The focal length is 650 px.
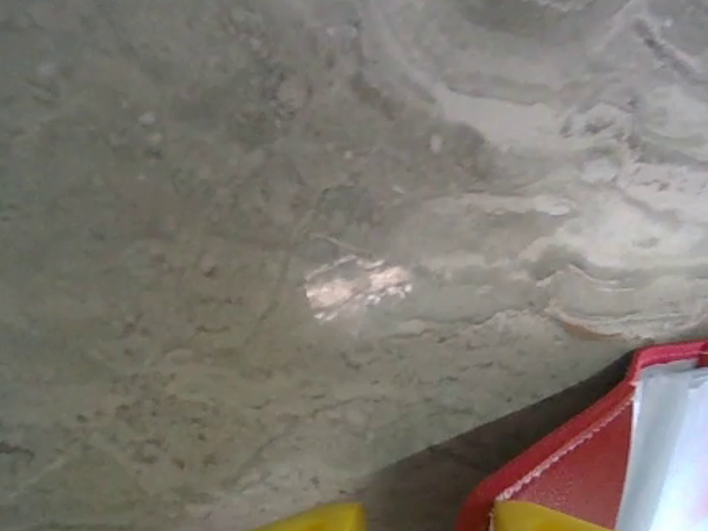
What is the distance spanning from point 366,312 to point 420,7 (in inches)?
1.76

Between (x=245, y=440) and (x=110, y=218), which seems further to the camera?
(x=245, y=440)

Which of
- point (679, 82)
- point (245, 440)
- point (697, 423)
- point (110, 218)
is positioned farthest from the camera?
point (697, 423)

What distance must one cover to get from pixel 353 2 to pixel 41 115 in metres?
0.039

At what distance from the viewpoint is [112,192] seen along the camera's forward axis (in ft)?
0.252

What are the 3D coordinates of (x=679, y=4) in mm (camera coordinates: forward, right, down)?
(112, 59, -47)

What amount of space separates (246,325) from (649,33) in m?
0.086

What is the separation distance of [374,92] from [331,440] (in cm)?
5.6

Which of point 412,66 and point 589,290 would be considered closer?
point 412,66

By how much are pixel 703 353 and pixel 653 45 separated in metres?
0.080

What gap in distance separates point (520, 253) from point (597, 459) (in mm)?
48

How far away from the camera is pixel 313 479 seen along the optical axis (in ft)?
0.354

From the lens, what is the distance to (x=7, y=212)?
0.072m

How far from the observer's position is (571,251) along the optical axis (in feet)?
0.395

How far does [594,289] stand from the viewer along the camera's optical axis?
0.421 ft

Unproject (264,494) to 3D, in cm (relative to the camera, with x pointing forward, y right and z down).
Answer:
(10.4, -1.4, 3.7)

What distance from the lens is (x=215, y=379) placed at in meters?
0.092

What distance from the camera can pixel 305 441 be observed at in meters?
0.104

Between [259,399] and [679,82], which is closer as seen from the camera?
[259,399]

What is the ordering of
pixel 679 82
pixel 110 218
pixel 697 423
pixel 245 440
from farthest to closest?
1. pixel 697 423
2. pixel 679 82
3. pixel 245 440
4. pixel 110 218

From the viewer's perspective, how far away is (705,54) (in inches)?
4.74

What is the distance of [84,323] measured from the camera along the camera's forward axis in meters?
0.080

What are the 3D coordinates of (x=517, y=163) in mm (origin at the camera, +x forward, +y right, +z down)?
(106, 27, -17)
